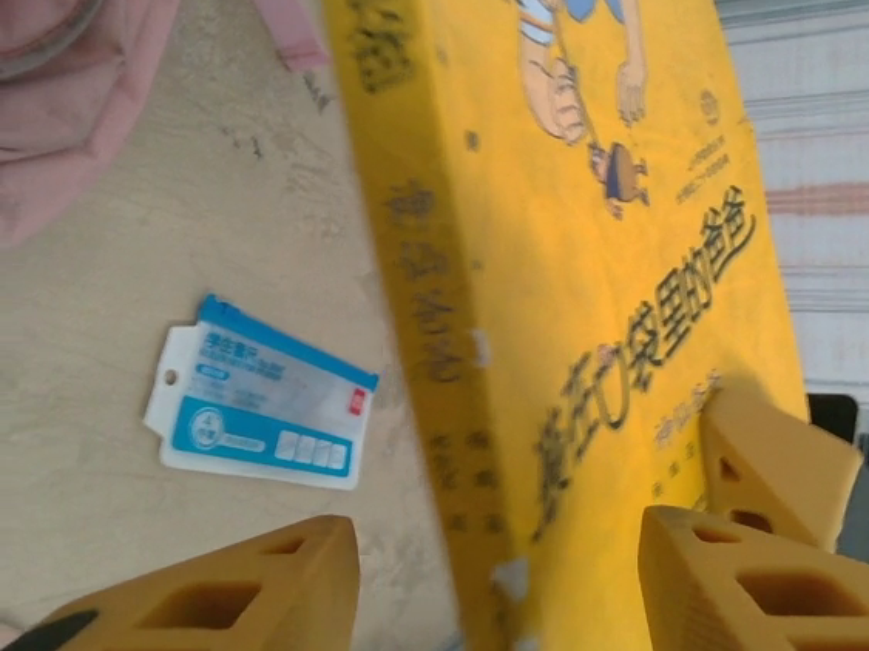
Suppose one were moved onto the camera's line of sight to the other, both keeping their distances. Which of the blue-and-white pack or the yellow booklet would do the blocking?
the yellow booklet
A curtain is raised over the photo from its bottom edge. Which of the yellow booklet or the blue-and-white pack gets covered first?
the blue-and-white pack
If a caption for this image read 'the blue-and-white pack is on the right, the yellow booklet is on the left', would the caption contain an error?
yes
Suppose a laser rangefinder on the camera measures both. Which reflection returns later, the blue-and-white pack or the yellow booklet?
the blue-and-white pack
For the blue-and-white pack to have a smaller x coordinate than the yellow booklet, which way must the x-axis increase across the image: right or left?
right
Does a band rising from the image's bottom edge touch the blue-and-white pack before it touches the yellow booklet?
yes
